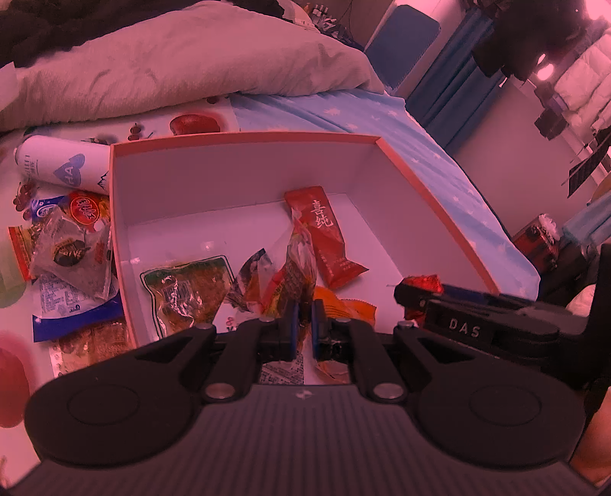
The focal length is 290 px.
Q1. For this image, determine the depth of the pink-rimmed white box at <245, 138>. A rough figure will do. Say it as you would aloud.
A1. Eleven inches.

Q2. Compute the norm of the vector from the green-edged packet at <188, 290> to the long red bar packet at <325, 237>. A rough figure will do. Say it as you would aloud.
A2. Seven inches.

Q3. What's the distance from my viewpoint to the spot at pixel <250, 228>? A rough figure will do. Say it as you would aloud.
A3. Fourteen inches.

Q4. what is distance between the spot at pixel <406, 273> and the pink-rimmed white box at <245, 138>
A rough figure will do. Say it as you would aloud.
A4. Eleven inches.

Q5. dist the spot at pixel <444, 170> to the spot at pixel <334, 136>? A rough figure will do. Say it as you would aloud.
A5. Twenty inches.

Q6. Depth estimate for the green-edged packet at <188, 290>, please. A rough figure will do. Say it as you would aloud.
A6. Ten inches.

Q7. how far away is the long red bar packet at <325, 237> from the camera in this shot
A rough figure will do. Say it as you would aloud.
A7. Fourteen inches.

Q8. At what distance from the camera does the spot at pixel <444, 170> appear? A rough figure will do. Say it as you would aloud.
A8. Twenty-seven inches.

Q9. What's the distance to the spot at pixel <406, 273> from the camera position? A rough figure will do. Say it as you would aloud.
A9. Fifteen inches.

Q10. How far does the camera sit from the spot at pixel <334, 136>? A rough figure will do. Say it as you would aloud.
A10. Thirteen inches.

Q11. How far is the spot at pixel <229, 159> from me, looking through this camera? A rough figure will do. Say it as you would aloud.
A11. Eleven inches.

